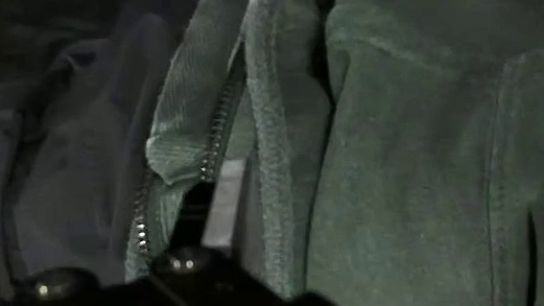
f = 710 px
What's the 3D distance the dark coat at pixel (69, 69) to the surface at (115, 8)? Around 6.0 centimeters
Of the surface at (303, 280) and the surface at (100, 86), which has the smaller depth? The surface at (303, 280)
Measure how much further back the surface at (115, 8) is relative to the surface at (283, 243). Around 13.5 centimeters
